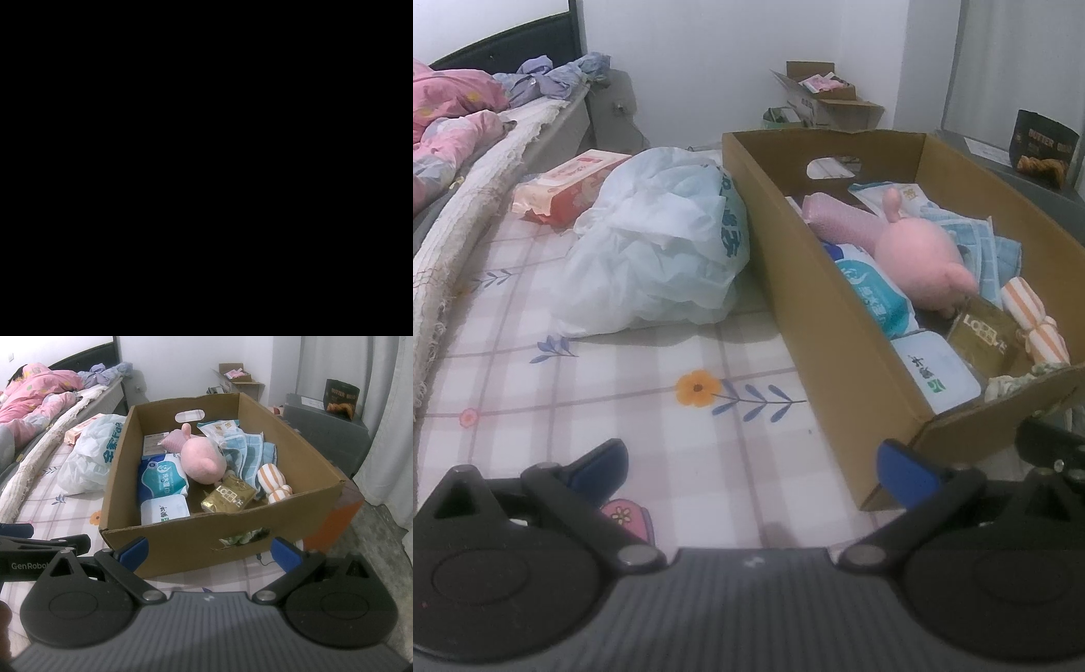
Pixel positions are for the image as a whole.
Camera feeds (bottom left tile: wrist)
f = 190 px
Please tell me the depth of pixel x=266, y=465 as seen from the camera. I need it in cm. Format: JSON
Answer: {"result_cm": 34.6}
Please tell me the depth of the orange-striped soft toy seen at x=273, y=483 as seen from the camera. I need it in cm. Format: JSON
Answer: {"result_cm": 32.3}
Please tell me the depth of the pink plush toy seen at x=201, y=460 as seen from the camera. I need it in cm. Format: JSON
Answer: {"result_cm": 30.6}
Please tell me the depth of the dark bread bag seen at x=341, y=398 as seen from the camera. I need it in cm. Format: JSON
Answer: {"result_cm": 75.6}
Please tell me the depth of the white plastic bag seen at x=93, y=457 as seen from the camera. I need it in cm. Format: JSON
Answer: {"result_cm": 30.9}
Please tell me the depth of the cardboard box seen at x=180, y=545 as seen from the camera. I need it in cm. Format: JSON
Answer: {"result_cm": 21.5}
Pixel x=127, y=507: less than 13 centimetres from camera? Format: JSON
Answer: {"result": false}
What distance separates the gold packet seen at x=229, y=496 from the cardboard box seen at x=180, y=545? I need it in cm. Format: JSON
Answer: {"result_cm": 13.1}
